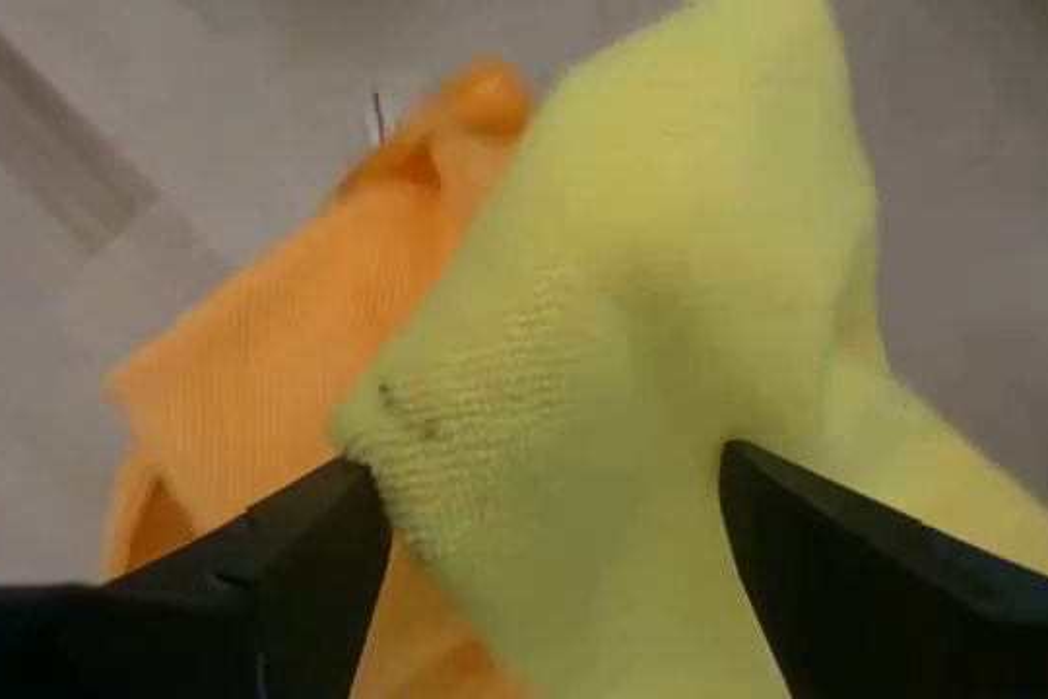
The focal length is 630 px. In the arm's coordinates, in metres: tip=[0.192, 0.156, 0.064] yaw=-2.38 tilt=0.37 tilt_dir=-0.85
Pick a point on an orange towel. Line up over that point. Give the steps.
Orange towel: at (350, 290)
Spot straight below the gripper: (570, 459)
Error right in the picture ~ -0.049 m
Error up in the picture ~ 0.034 m
Picture right, in the arm's axes = (cos(yaw), sin(yaw)) = (cos(-2.38), sin(-2.38)) = (-0.724, -0.690)
Picture up, in the arm's axes = (-sin(yaw), cos(yaw)) = (0.690, -0.724)
Move = error right * picture right + error up * picture up = -0.049 * (-0.724, -0.690) + 0.034 * (0.690, -0.724) = (0.059, 0.009) m
Target = tip + move = (0.192, 0.156) + (0.059, 0.009) = (0.251, 0.165) m
Distance to move = sqrt(0.059**2 + 0.009**2) = 0.060 m
Lined up to begin with (within 0.02 m)? 0.060 >= 0.02, so no
